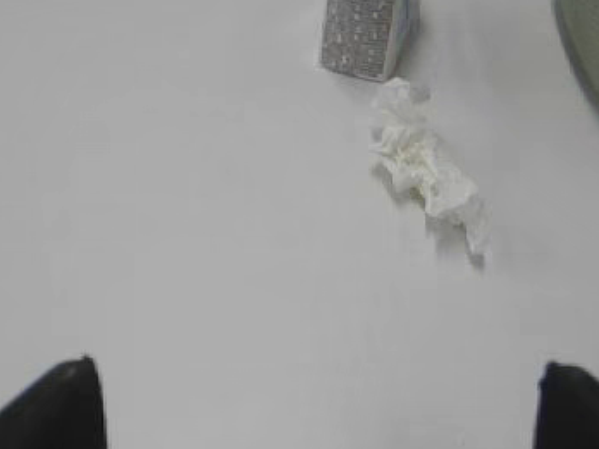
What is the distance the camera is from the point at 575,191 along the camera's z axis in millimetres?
430

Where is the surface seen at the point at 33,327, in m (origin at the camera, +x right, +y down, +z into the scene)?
(-0.118, 0.046, 0.378)

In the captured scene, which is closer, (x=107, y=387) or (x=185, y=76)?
(x=107, y=387)

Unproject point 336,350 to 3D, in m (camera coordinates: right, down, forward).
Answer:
(0.016, 0.056, 0.375)

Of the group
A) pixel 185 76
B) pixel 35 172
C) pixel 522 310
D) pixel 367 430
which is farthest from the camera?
pixel 185 76

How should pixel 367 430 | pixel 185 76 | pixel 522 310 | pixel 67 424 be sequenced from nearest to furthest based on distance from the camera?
pixel 67 424 < pixel 367 430 < pixel 522 310 < pixel 185 76

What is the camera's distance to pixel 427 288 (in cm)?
39.5

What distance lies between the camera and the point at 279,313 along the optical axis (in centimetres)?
38.5

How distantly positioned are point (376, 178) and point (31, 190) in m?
0.173

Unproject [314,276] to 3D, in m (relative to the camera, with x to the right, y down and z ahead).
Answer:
(0.007, 0.024, 0.397)

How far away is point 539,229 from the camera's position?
416mm

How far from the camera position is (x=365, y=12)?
432 mm

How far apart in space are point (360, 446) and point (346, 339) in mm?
49

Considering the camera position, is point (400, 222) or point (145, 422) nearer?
point (145, 422)

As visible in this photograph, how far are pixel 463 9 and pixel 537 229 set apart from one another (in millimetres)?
163

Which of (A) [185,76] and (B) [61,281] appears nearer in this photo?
(B) [61,281]

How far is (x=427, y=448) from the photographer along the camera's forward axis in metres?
0.351

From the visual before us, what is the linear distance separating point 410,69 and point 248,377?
20.8cm

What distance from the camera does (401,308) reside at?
388mm

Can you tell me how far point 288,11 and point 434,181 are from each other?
16.2cm

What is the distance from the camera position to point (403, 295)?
1.287ft

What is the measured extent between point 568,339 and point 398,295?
78 millimetres

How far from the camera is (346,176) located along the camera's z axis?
17.01 inches
